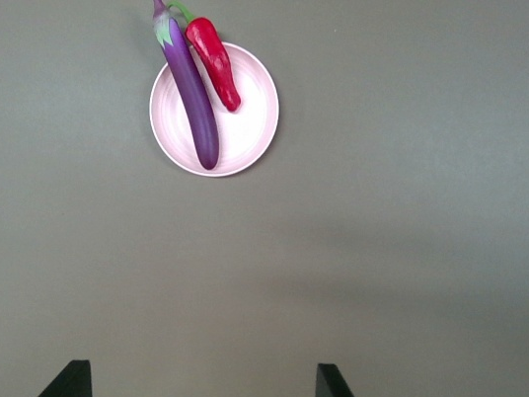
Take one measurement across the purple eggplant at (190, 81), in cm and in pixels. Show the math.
Actual span ≈ 3.7 cm
Opposite edges: (177, 86), (201, 78)
Span in pixels = √((201 - 177)² + (86 - 78)²) = 25 px
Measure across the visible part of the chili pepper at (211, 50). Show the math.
Actual span ≈ 3.5 cm
Opposite edges: (201, 57), (222, 44)
Span in pixels = √((222 - 201)² + (57 - 44)²) = 25 px
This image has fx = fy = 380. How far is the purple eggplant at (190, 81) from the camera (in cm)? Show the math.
Distance from the camera = focal length × actual span / span in pixels = 380 × 3.7 / 25 = 56.2 cm
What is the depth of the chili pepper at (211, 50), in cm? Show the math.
Distance from the camera = focal length × actual span / span in pixels = 380 × 3.5 / 25 = 53.2 cm
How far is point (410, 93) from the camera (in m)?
0.593
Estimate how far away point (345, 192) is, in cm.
62.6
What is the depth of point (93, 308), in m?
0.680
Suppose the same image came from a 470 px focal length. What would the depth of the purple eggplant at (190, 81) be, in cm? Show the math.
Distance from the camera = focal length × actual span / span in pixels = 470 × 3.7 / 25 = 69.6 cm
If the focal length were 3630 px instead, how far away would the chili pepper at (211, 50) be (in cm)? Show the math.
Distance from the camera = focal length × actual span / span in pixels = 3630 × 3.5 / 25 = 508.2 cm
